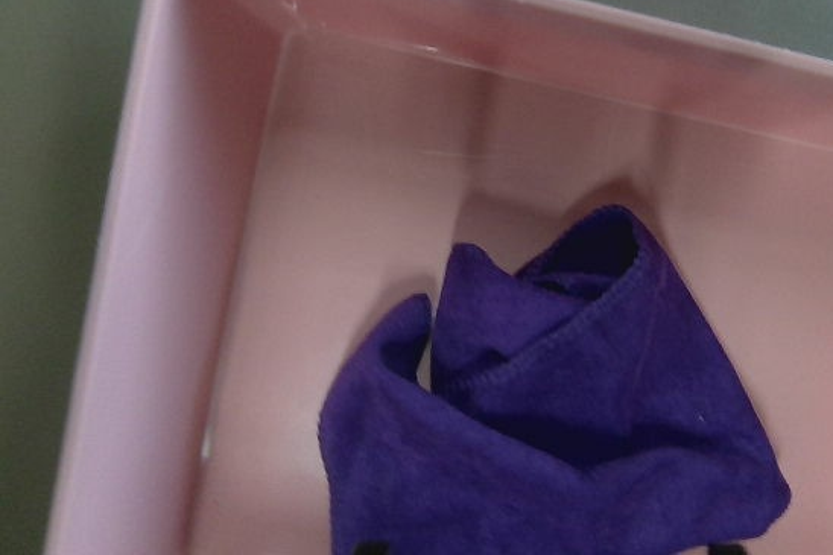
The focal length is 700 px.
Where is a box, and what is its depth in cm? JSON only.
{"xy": [345, 110], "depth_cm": 28.1}
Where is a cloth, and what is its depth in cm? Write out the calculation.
Pixel: (585, 424)
Opposite edges: (322, 447), (728, 361)
Apparent span = sqrt((728 - 322)^2 + (447 - 361)^2) = 415 px
Actual span: about 16.3 cm
Depth = focal length * actual span / apparent span = 700 * 16.3 / 415 = 27.5 cm
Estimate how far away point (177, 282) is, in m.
0.226
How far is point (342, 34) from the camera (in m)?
0.278
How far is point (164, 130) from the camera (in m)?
0.195
